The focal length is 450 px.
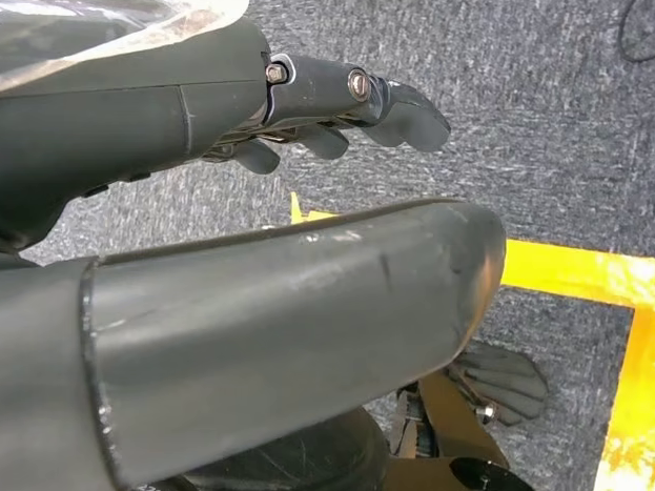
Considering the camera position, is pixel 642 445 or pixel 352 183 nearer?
pixel 642 445

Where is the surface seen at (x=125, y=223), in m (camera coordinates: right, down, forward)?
(-0.446, -0.049, 0.996)

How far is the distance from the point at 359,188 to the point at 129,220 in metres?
0.546

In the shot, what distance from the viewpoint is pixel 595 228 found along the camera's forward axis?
0.573 meters

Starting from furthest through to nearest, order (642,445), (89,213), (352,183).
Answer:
(89,213) > (352,183) > (642,445)

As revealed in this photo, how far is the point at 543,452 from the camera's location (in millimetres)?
589

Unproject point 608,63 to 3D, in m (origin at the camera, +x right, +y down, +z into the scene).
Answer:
(0.357, -0.231, 0.573)

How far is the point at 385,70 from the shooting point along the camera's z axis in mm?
723

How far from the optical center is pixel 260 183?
83.4cm

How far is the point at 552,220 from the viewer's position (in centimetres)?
59.8

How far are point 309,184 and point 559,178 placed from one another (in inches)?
15.24

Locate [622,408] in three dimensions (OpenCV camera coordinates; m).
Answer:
(0.363, 0.201, 0.551)

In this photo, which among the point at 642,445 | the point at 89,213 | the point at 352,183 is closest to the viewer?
the point at 642,445

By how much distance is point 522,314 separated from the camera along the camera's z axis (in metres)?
0.608

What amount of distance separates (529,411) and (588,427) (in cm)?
7.1

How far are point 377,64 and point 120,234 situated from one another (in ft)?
2.173

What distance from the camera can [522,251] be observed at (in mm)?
612

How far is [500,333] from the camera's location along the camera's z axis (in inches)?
24.41

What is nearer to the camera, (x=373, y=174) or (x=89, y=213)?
(x=373, y=174)

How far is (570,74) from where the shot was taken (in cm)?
59.3

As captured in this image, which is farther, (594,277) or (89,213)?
(89,213)

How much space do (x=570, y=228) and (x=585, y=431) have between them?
26.0cm

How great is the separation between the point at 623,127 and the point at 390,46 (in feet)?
1.163
